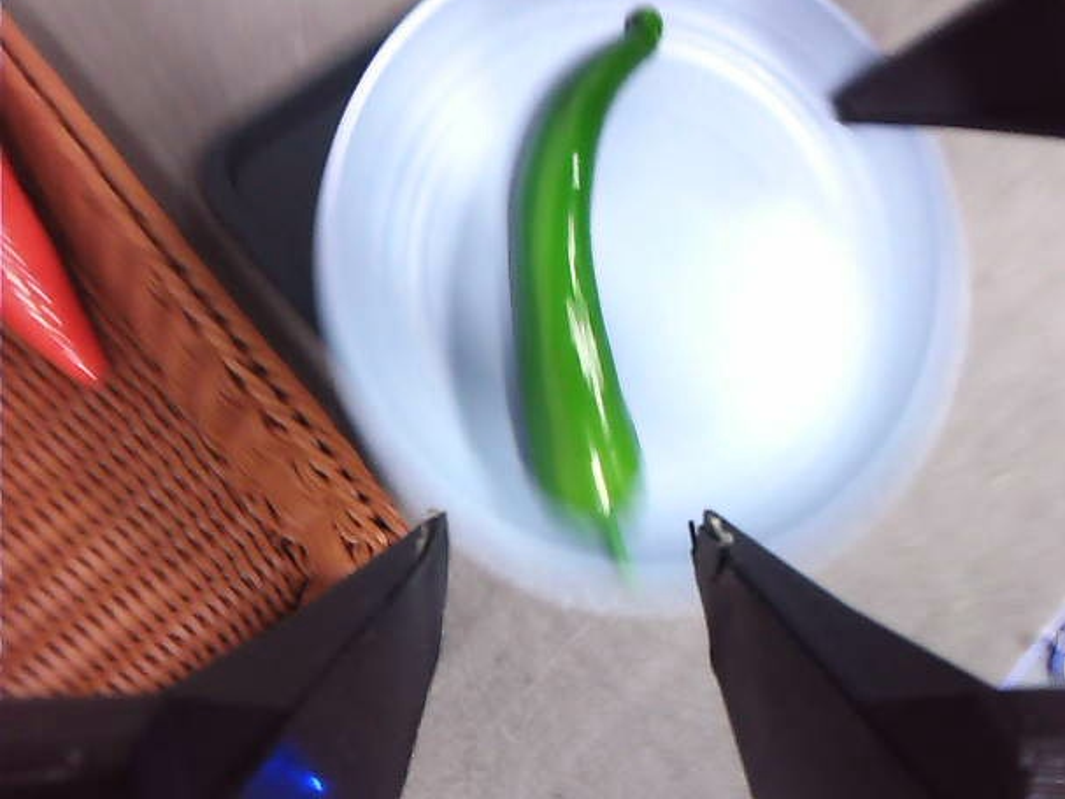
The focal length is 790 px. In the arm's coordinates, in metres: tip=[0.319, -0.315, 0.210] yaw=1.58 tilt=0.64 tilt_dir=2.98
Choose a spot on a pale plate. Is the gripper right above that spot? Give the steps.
Pale plate: at (781, 276)
Where the gripper would land: (518, 573)
Offset right in the image ≈ 0.107 m
Offset up in the image ≈ 0.118 m
Image right, in the arm's axes = (cos(yaw), sin(yaw)) = (cos(1.58), sin(1.58)) = (-0.009, 1.000)
Image up, in the arm's axes = (-sin(yaw), cos(yaw)) = (-1.000, -0.009)
Move = offset right × image right + offset up × image up = 0.107 × (-0.009, 1.000) + 0.118 × (-1.000, -0.009) = (-0.119, 0.106) m
Target = tip + move = (0.319, -0.315) + (-0.119, 0.106) = (0.200, -0.209) m
Length of the move = √((-0.119)² + 0.106²) = 0.159 m
Lined up (within 0.02 m)? 0.159 ≥ 0.02, so no
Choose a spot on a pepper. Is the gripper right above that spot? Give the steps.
Pepper: at (548, 332)
Where the gripper would land: (518, 573)
Offset right in the image ≈ 0.007 m
Offset up in the image ≈ 0.077 m
Image right, in the arm's axes = (cos(yaw), sin(yaw)) = (cos(1.58), sin(1.58)) = (-0.009, 1.000)
Image up, in the arm's axes = (-sin(yaw), cos(yaw)) = (-1.000, -0.009)
Move = offset right × image right + offset up × image up = 0.007 × (-0.009, 1.000) + 0.077 × (-1.000, -0.009) = (-0.077, 0.006) m
Target = tip + move = (0.319, -0.315) + (-0.077, 0.006) = (0.242, -0.309) m
Length of the move = √((-0.077)² + 0.006²) = 0.077 m
Lined up (within 0.02 m)? 0.077 ≥ 0.02, so no
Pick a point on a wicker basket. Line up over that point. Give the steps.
Wicker basket: at (188, 499)
Where the gripper would land: (518, 573)
Offset right in the image ≈ -0.119 m
Offset up in the image ≈ 0.026 m
Image right, in the arm's axes = (cos(yaw), sin(yaw)) = (cos(1.58), sin(1.58)) = (-0.009, 1.000)
Image up, in the arm's axes = (-sin(yaw), cos(yaw)) = (-1.000, -0.009)
Move = offset right × image right + offset up × image up = -0.119 × (-0.009, 1.000) + 0.026 × (-1.000, -0.009) = (-0.025, -0.119) m
Target = tip + move = (0.319, -0.315) + (-0.025, -0.119) = (0.294, -0.434) m
Length of the move = √((-0.025)² + (-0.119)²) = 0.122 m
Lined up before the move (within 0.02 m)? 0.122 ≥ 0.02, so no
